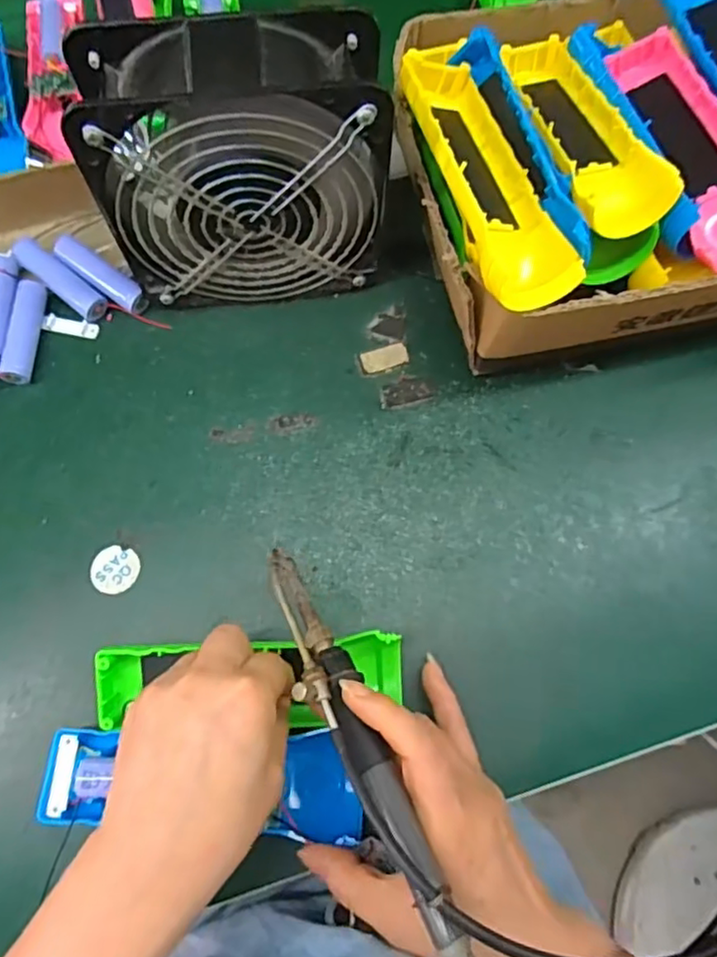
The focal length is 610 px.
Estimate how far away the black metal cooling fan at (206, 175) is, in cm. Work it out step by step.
Opposite edges: (61, 131), (392, 131)
Physical size ≈ 18.3 cm
Size in pixels = 392 - 61 = 331 px
Depth = focal length * physical size / size in pixels = 610 * 18.3 / 331 = 33.7 cm
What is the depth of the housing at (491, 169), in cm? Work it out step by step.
Opposite edges: (406, 52), (551, 305)
Physical size ≈ 15.3 cm
Size in pixels = sqrt((551 - 406)^2 + (305 - 52)^2) = 292 px
Depth = focal length * physical size / size in pixels = 610 * 15.3 / 292 = 32.0 cm
